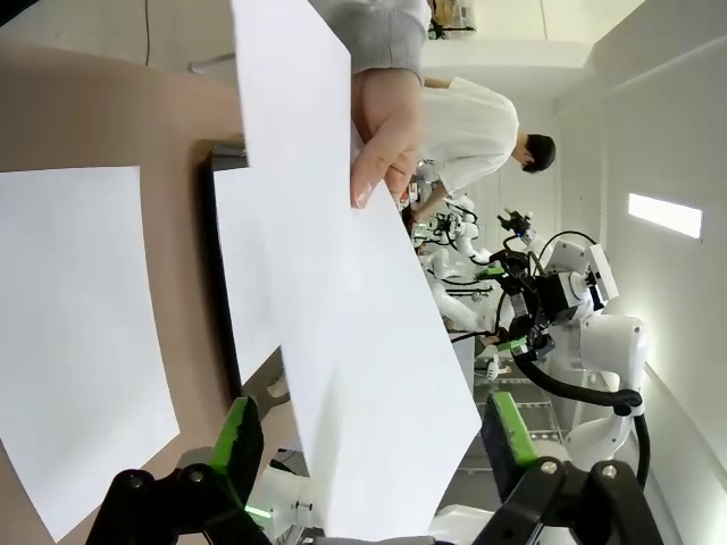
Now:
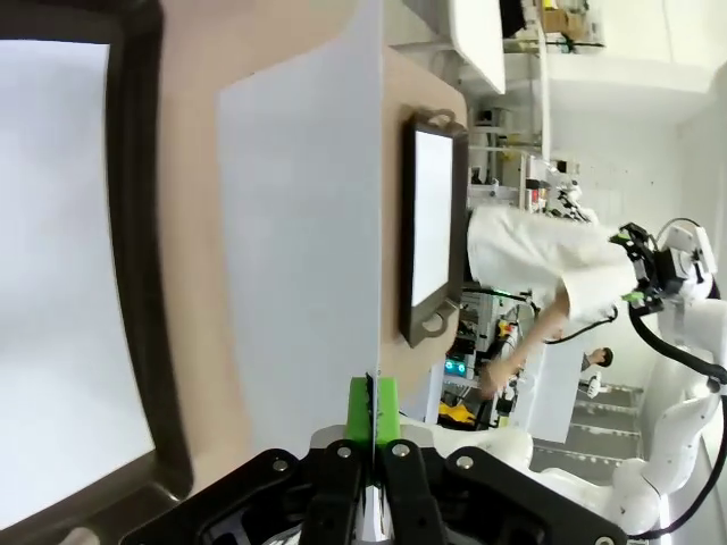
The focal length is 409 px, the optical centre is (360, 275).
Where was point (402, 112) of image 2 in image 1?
[198, 152]
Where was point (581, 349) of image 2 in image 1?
[472, 341]
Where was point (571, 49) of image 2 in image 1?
[440, 35]
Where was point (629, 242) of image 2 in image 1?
[504, 274]
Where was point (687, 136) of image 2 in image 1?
[564, 111]
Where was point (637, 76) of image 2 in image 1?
[509, 56]
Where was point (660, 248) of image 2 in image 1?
[545, 269]
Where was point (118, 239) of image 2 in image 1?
out of view
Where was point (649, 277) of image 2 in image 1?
[531, 313]
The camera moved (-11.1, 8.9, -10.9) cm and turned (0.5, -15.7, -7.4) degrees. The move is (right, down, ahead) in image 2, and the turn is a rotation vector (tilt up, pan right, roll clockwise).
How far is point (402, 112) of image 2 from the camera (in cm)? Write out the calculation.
In image 1: (198, 152)
Lens distortion: too large to triangulate
Depth by eye ≈ 59.5 cm
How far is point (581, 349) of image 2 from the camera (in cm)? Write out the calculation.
In image 1: (472, 341)
Lens distortion: too large to triangulate
Depth by eye ≈ 220.0 cm
